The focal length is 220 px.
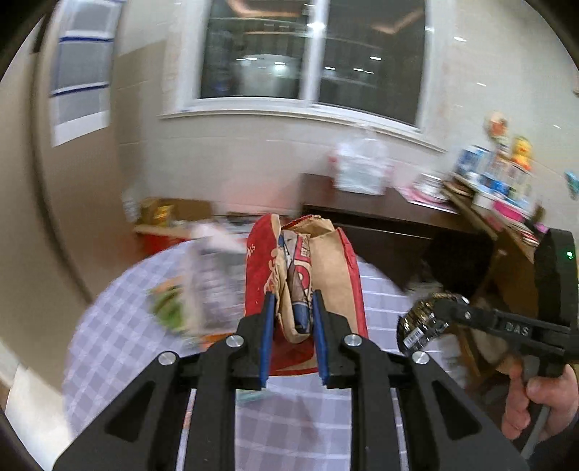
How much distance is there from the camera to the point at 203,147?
1.081 m

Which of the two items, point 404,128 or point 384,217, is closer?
point 384,217

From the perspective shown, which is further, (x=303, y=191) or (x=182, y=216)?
(x=182, y=216)

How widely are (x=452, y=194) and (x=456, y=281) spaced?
0.481 meters

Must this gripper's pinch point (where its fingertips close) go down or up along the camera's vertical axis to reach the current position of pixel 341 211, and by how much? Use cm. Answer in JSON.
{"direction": "up", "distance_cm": 15.0}

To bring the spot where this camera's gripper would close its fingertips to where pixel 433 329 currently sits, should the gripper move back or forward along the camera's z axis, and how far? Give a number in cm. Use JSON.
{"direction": "forward", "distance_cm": 4.3}

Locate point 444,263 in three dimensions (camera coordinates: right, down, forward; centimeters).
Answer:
(90.1, 12.0, 108.1)

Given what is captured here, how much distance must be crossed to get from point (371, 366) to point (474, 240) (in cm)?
121.2

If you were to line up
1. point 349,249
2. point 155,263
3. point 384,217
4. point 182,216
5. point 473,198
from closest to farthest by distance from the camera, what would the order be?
point 349,249, point 155,263, point 384,217, point 473,198, point 182,216

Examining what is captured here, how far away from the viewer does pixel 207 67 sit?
3.095ft

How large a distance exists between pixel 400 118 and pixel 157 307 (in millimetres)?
1360

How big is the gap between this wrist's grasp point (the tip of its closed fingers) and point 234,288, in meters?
0.169

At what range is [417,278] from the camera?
110.2cm

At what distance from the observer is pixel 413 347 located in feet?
0.605

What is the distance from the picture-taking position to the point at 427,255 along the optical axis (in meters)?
1.256

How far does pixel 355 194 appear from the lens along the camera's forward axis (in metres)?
0.945

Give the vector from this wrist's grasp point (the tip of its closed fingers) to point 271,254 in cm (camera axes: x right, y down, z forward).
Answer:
(-1.2, -2.7, 1.0)

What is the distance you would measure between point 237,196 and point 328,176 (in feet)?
1.719

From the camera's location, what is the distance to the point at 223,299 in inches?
10.42

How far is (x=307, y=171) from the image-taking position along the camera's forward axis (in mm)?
1138

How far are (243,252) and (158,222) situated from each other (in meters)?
1.094

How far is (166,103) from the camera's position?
915 mm

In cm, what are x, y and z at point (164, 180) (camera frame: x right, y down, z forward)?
(-79.9, -39.1, 119.9)

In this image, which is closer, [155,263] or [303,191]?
[155,263]

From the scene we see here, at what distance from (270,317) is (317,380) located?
19.7 cm

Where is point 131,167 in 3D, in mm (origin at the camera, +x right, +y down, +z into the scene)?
(-1061, -501, 1143)

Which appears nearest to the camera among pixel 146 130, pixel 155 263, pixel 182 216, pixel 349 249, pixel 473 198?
pixel 349 249
